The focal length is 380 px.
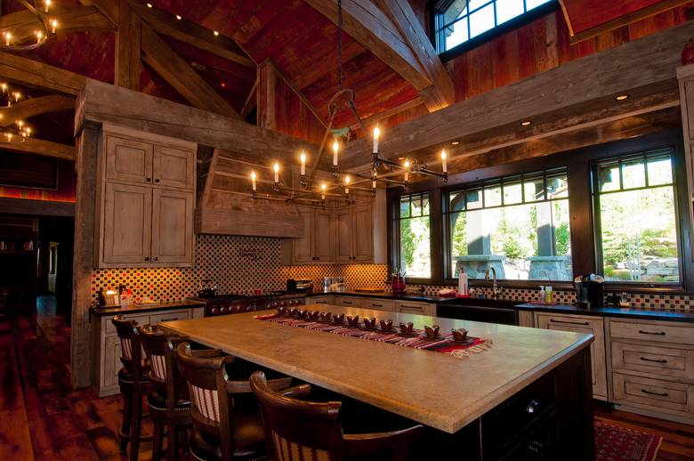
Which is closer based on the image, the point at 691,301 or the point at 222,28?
the point at 691,301

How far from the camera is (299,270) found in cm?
654

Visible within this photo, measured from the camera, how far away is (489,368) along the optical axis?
1.60m

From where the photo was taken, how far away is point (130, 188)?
4297mm

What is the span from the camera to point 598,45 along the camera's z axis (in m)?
3.73

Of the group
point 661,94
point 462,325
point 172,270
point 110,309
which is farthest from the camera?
point 172,270

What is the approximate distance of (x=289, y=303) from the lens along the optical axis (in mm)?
5586

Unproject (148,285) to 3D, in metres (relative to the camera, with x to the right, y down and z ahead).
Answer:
(-2.47, 0.68, 4.68)

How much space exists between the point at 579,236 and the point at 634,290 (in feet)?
2.49

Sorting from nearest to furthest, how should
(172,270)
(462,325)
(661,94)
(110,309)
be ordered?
(462,325), (661,94), (110,309), (172,270)

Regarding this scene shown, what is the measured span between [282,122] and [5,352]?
570 cm

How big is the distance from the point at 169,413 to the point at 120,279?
3.04 meters

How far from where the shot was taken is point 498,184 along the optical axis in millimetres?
5152

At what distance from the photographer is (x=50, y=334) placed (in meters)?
7.53

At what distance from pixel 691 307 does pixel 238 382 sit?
13.9 feet

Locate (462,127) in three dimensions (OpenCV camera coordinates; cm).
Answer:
(128, -115, 420)

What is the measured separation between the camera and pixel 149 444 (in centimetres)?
293

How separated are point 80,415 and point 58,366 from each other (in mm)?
2215

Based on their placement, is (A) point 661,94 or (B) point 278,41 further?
(B) point 278,41

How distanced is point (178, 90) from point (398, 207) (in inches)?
159

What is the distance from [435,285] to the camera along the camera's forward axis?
5.70m

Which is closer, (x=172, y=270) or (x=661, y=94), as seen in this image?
(x=661, y=94)

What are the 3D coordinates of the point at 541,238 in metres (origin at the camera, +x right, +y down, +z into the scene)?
(2.43, 0.11, 4.70)
